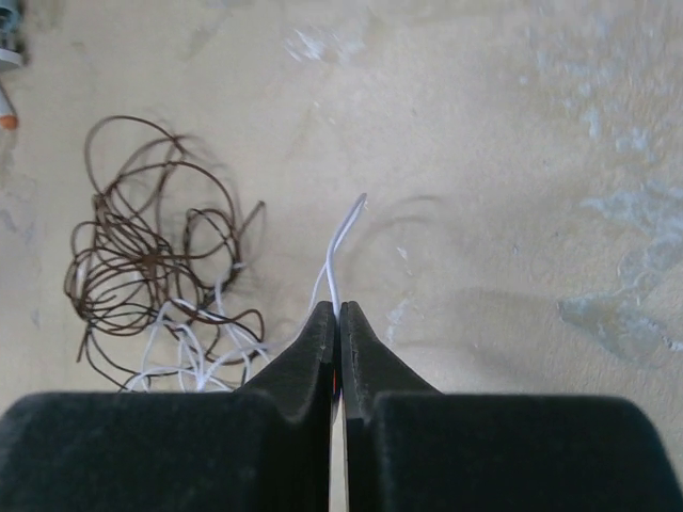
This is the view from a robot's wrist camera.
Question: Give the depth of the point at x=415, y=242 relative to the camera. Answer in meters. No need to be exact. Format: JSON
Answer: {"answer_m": 0.19}

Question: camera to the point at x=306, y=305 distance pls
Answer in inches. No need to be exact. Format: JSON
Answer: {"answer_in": 9}

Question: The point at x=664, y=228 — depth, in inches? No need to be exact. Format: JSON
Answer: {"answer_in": 6}

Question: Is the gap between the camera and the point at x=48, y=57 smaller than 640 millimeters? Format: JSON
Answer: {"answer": true}

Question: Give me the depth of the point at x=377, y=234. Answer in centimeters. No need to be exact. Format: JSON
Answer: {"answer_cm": 20}

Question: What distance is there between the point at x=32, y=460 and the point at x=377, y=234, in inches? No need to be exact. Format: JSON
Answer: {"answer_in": 7}

